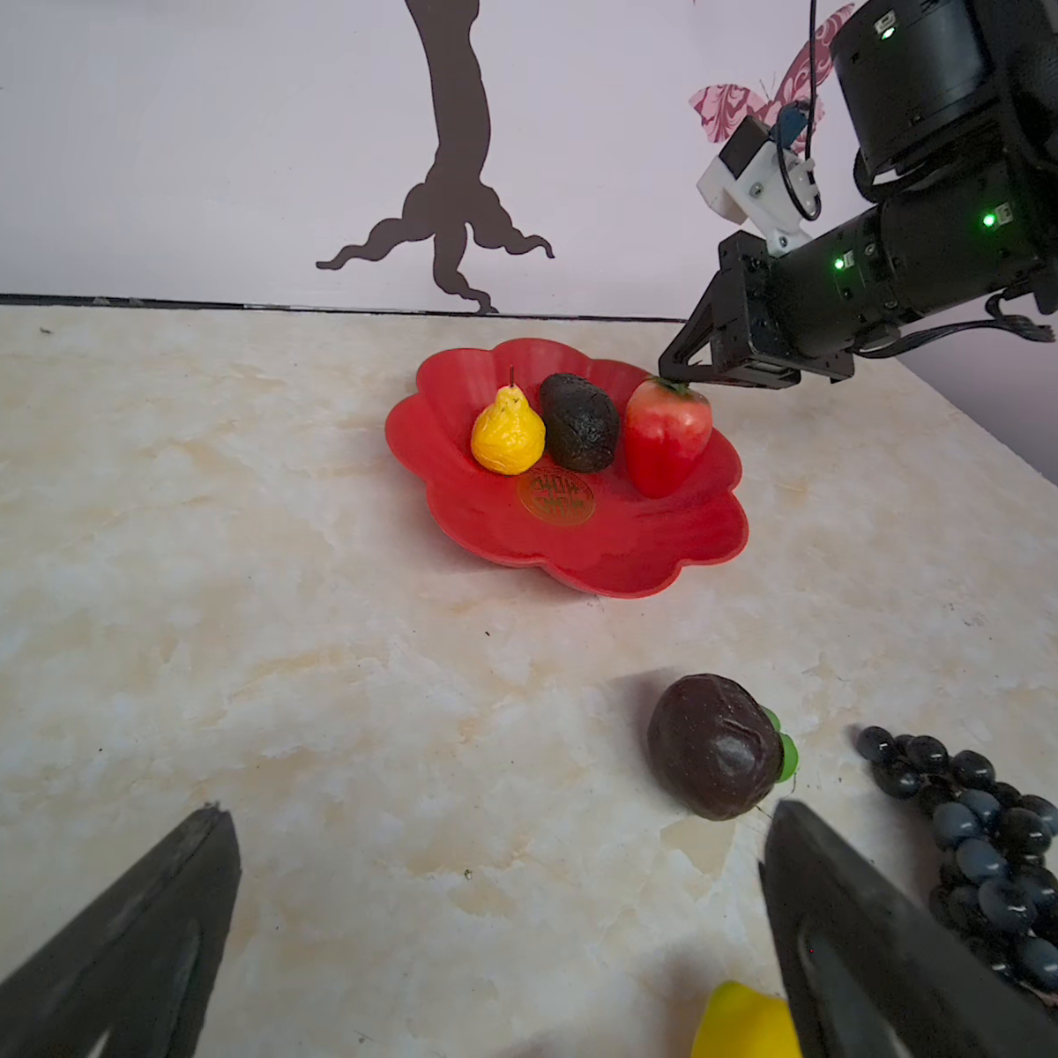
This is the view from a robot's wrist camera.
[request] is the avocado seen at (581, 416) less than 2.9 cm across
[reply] No.
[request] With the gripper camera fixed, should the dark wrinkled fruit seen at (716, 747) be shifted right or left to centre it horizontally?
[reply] Left.
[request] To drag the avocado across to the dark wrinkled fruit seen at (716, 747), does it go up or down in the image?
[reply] Down.
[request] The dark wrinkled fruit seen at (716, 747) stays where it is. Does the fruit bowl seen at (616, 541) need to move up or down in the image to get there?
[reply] Down.
